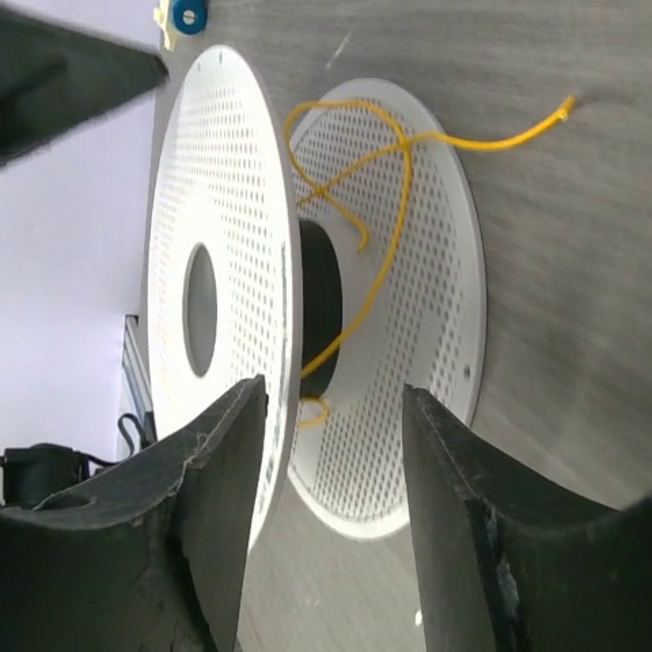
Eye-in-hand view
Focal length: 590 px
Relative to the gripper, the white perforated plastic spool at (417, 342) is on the right.
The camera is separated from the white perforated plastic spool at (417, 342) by 21.4 cm.
